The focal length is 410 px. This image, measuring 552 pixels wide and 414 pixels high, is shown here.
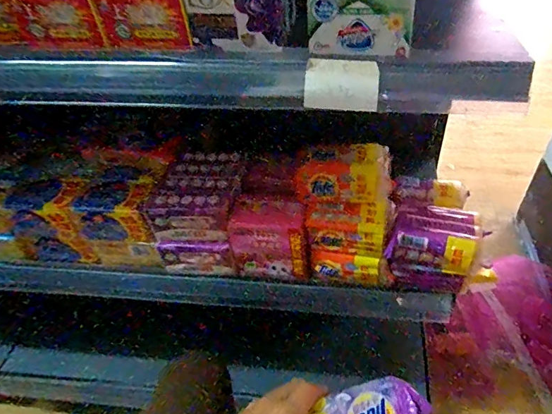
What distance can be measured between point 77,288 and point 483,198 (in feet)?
4.428

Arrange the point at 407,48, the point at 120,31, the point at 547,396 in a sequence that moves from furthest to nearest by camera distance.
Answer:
the point at 547,396, the point at 120,31, the point at 407,48

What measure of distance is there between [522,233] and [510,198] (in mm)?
244

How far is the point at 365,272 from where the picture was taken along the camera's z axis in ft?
1.936

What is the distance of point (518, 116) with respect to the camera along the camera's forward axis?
165.0 centimetres

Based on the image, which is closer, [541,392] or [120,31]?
[120,31]

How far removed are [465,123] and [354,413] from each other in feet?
5.270

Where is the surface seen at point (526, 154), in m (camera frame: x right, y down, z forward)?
(0.979, -0.207, 1.471)

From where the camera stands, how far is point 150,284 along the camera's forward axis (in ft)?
2.380

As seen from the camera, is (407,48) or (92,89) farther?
(92,89)

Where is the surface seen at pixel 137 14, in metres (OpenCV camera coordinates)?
(-0.134, -0.191, 0.399)

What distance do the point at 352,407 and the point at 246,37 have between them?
1.189ft

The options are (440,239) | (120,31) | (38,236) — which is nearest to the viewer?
(120,31)

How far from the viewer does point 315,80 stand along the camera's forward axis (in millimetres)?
373

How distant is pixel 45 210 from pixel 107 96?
10.79 inches

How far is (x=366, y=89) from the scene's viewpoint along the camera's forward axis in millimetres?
364

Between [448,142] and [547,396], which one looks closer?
[547,396]

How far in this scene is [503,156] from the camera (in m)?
1.518

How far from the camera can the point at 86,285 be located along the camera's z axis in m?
0.752

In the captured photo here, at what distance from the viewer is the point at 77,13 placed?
16.00 inches

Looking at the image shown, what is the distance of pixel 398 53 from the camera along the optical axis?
360 mm

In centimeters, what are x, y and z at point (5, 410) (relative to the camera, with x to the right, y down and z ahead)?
(-57.9, 43.2, 101.7)

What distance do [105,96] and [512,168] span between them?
150.1cm
